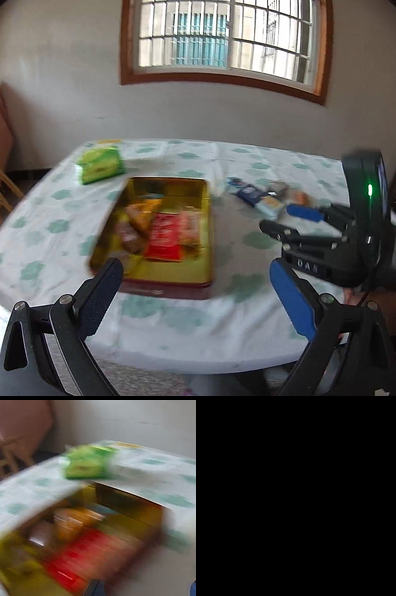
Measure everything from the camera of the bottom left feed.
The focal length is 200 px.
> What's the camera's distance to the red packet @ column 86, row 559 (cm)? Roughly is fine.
About 26 cm
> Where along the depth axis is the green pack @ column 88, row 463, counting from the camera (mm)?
About 514 mm
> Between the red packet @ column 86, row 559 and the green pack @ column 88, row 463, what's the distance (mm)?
About 306 mm
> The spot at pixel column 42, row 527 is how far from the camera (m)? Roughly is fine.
About 0.32 m
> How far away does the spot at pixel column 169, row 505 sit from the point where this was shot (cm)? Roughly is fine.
About 38 cm
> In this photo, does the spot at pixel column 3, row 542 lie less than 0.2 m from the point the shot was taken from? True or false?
False
